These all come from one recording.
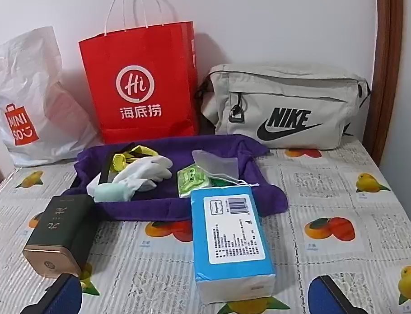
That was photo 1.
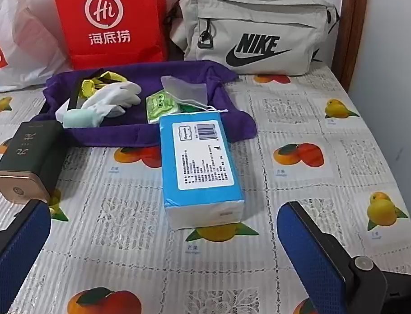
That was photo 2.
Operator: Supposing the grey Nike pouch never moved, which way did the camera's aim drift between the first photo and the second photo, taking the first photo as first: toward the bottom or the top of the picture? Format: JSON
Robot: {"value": "the bottom"}
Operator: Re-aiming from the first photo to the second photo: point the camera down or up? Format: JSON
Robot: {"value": "down"}
